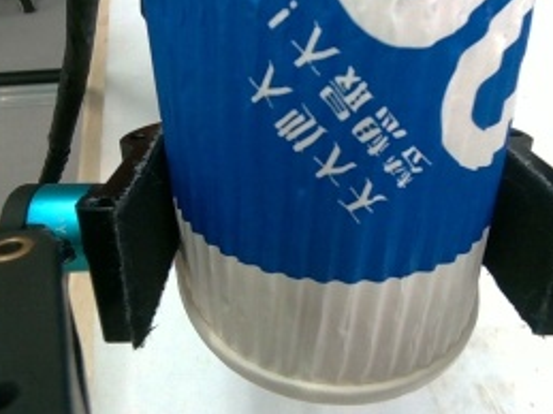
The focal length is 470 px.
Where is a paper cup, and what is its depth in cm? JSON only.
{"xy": [338, 30], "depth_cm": 5.9}
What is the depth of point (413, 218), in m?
0.073
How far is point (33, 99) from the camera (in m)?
1.359
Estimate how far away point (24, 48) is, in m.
1.487
